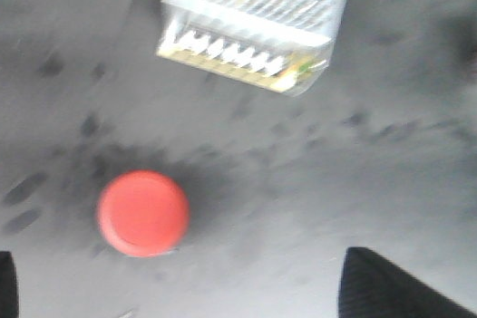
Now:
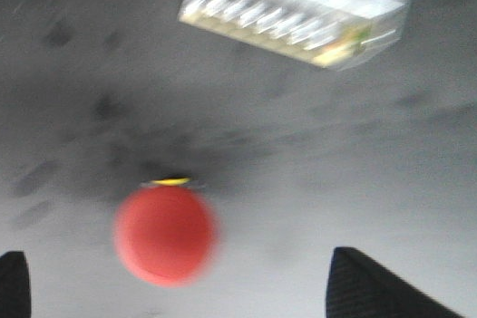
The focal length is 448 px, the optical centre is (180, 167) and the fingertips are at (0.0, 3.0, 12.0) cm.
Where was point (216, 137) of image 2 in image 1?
[189, 151]
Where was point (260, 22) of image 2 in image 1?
[224, 55]
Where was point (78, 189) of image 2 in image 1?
[64, 198]
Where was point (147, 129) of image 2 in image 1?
[127, 144]
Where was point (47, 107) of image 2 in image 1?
[38, 126]
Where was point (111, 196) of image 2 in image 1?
[94, 202]
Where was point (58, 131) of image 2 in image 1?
[47, 148]
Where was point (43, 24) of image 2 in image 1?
[38, 58]
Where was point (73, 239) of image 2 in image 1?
[58, 242]
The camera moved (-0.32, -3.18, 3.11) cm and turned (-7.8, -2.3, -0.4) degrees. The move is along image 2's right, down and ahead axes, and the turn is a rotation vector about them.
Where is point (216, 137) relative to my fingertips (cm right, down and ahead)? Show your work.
In image 1: (189, 151)
Lens distortion: small
With the camera's turn undone = (189, 151) rotated by (7.8, 2.3, 0.4) degrees = (208, 89)
Parallax in y = 89 - 137 = -48 px
Pixels from centre = 89 - 167 = -78 px
Depth = (focal length * move down - pixels from centre * move ahead) / parallax = (448 * (-3.18) - (-78) * 3.11) / (-48) = (-1424.64 - (-242.58)) / (-48) = -1182.06 / (-48) = 24.6 cm
Right of the camera = (x - centre x) * depth / focal length = (216 - 180) * 24.6 / 448 = 2.0 cm
Down from the camera = (y - centre y) * depth / focal length = (137 - 167) * 24.6 / 448 = -1.6 cm
Offset = (right, down, depth) - fingertips = (2.0, -1.6, 24.6) - (0.0, 3.0, 12.0) = (2.0, -4.6, 12.6) cm
Would the fingertips close on that exact spot? no
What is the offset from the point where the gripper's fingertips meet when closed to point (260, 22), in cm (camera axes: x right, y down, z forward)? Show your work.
In image 1: (224, 55)
Lens distortion: small
With the camera's turn undone = (224, 55) rotated by (7.8, 2.3, 0.4) degrees = (246, -13)
Parallax in y = -13 - 22 = -35 px
Pixels from centre = -13 - 167 = -180 px
Depth = (focal length * move down - pixels from centre * move ahead) / parallax = (448 * (-3.18) - (-180) * 3.11) / (-35) = (-1424.64 - (-559.8)) / (-35) = -864.84 / (-35) = 24.7 cm
Right of the camera = (x - centre x) * depth / focal length = (260 - 180) * 24.7 / 448 = 4.4 cm
Down from the camera = (y - centre y) * depth / focal length = (22 - 167) * 24.7 / 448 = -8.0 cm
Offset = (right, down, depth) - fingertips = (4.4, -8.0, 24.7) - (0.0, 3.0, 12.0) = (4.4, -11.0, 12.7) cm
Would the fingertips close on that exact spot? no
